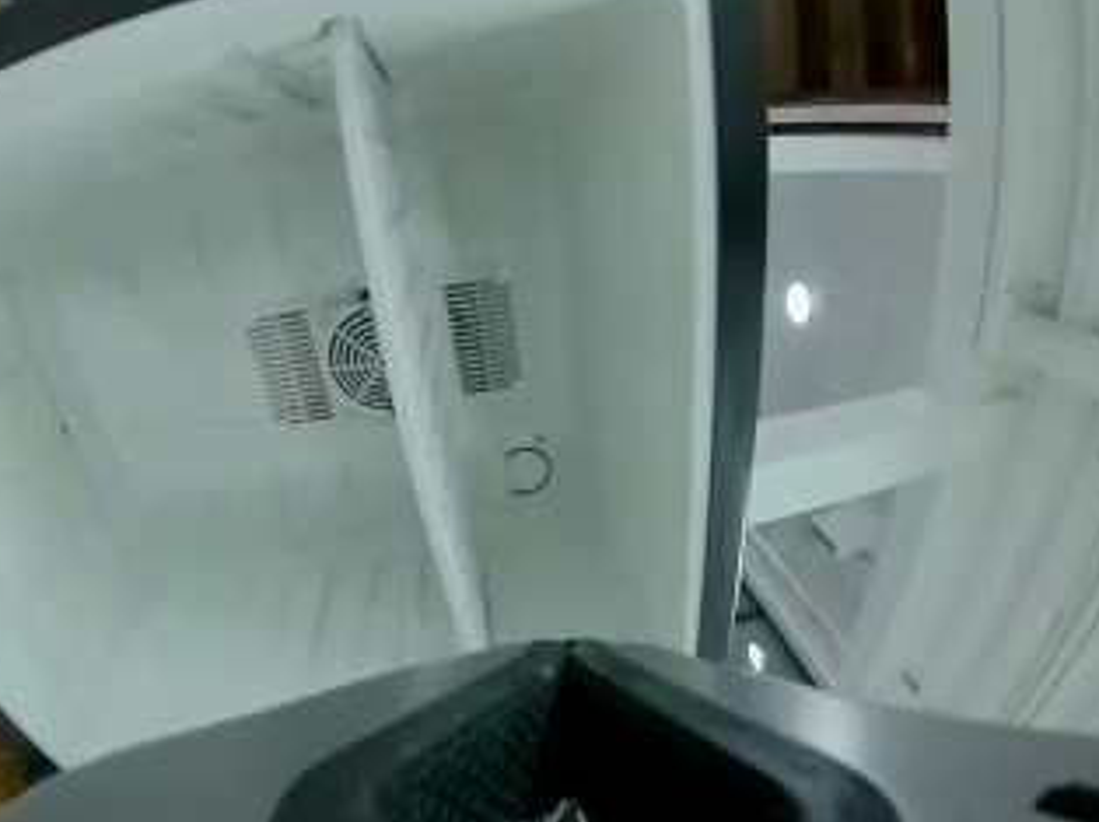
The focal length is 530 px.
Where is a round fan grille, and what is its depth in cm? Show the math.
Position in the image: (355, 351)
Edge pixels: (348, 317), (364, 407)
Span in pixels = sqrt((364 - 348)^2 + (407 - 317)^2) = 91 px
True span ≈ 6.8 cm
Distance = focal length * true span / span in pixels = 530 * 6.8 / 91 = 39.6 cm
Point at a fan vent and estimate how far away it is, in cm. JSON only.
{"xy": [285, 348], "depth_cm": 35.4}
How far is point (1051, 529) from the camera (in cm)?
144.5
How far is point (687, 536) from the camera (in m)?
0.228
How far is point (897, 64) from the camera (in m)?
1.466
